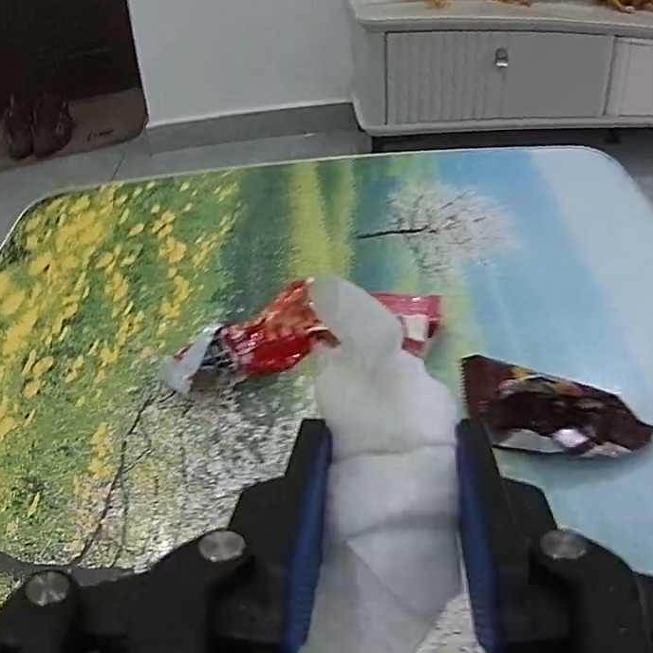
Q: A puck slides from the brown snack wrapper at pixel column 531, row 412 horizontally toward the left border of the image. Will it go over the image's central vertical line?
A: Yes
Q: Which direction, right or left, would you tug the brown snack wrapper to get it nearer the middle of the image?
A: Left
